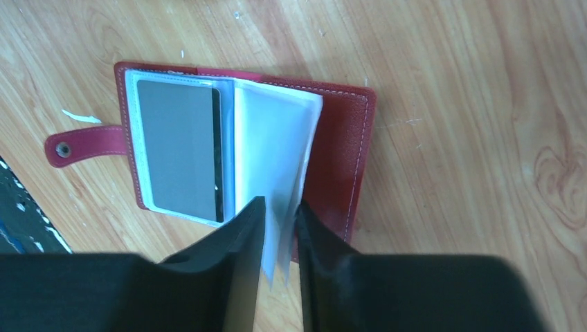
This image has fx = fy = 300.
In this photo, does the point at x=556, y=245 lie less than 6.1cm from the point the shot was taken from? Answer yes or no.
no
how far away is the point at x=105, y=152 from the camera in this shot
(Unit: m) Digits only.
0.200
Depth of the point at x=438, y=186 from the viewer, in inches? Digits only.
6.1
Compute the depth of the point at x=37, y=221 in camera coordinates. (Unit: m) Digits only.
0.273
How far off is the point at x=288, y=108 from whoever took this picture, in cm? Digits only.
14.7
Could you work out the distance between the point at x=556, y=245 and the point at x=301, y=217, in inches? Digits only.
5.4
